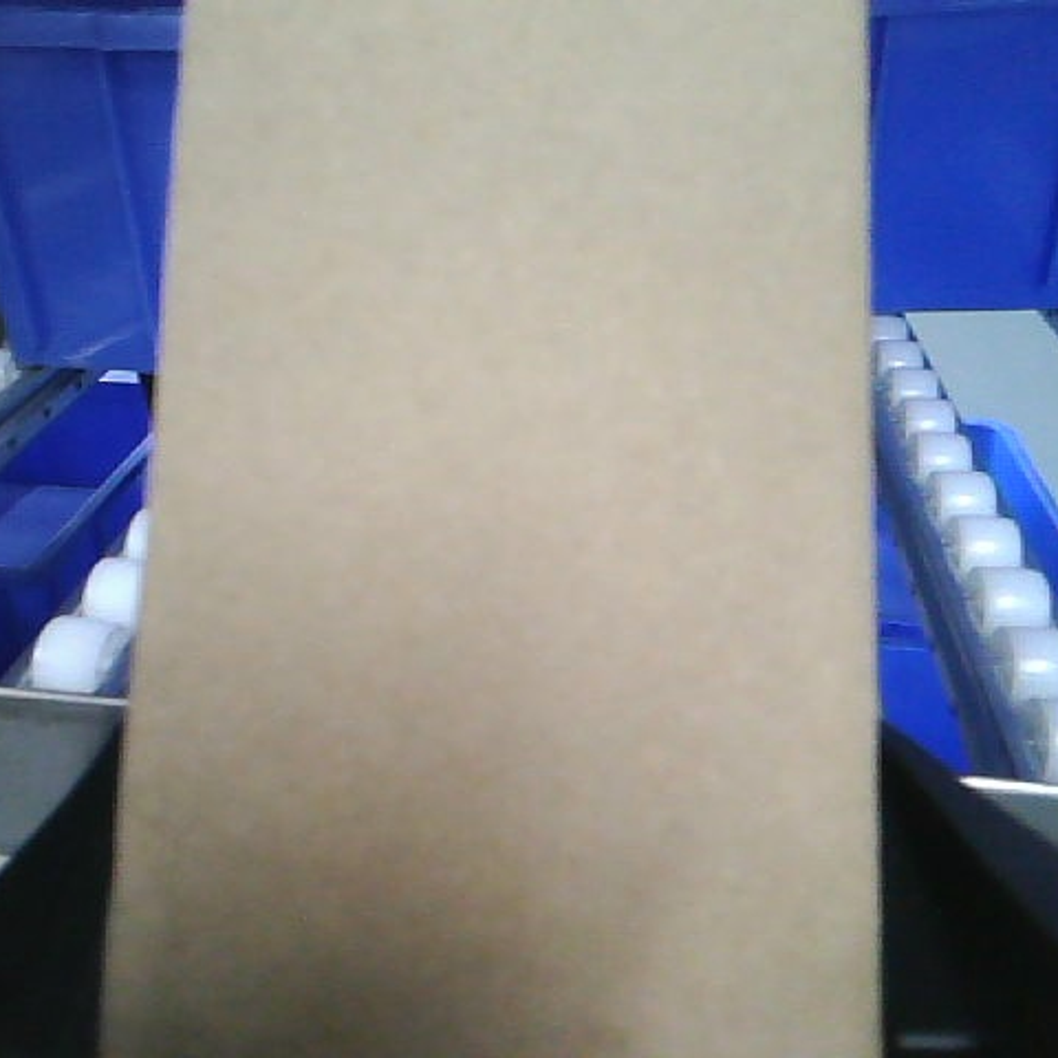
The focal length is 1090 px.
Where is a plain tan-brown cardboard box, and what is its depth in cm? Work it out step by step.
Pixel: (499, 772)
Opposite edges: (155, 529), (867, 529)
Size in the image = 867 - 155 = 712 px
Actual size ≈ 5.3 cm
Depth = focal length × actual size / size in the image = 1090 × 5.3 / 712 = 8.1 cm
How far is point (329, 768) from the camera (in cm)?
7.9
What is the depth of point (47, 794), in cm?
32.7
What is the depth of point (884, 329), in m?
0.637
